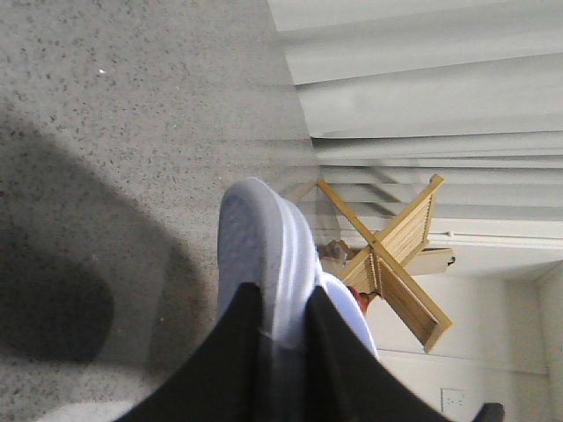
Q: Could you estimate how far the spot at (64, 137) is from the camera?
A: The spot at (64, 137) is at a depth of 233 millimeters.
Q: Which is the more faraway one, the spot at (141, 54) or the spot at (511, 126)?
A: Seen from the camera, of the spot at (141, 54) and the spot at (511, 126) the further one is the spot at (511, 126).
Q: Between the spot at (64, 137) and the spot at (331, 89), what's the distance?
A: From the spot at (64, 137) to the spot at (331, 89) it is 620 millimeters.
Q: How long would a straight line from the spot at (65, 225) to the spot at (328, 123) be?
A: The distance from the spot at (65, 225) to the spot at (328, 123) is 684 millimeters.
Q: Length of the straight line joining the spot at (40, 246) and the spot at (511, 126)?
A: The spot at (511, 126) lies at a distance from the spot at (40, 246) of about 819 millimeters.
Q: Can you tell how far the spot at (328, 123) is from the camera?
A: The spot at (328, 123) lies at roughly 866 millimeters from the camera.
